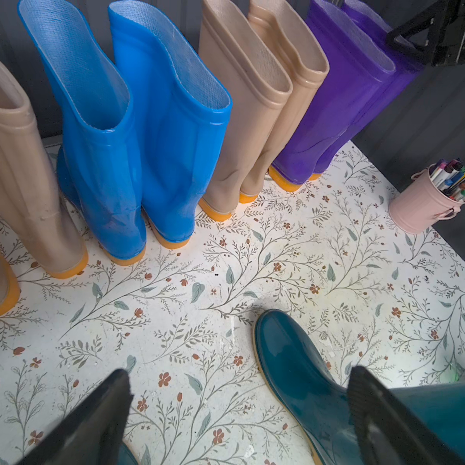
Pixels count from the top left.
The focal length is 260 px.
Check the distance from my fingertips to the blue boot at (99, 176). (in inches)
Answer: approx. 8.0 inches
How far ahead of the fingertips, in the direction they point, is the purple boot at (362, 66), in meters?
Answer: approx. 0.334 meters
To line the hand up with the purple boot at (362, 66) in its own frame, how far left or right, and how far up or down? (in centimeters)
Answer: right by 16.5 centimeters, up by 11.5 centimeters
